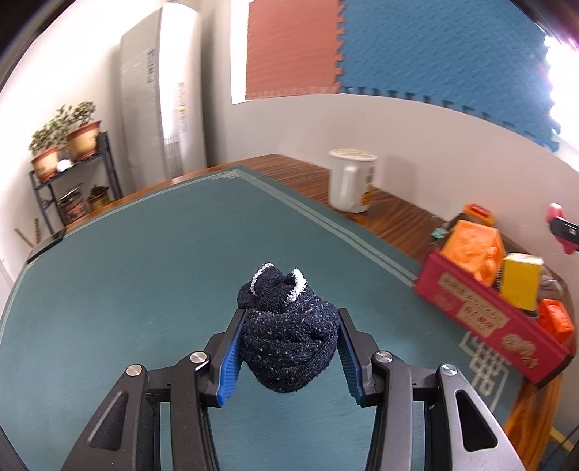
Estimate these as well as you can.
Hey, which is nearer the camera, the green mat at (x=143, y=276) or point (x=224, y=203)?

The closer one is the green mat at (x=143, y=276).

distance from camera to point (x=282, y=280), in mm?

I'd estimate 122 millimetres.

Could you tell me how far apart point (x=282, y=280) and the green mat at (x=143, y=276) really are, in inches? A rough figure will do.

It's about 10 inches.

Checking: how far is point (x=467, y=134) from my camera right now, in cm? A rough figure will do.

It's about 29 centimetres away.

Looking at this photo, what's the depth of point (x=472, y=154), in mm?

Depth: 300 millimetres.

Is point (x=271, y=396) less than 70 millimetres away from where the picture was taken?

nope

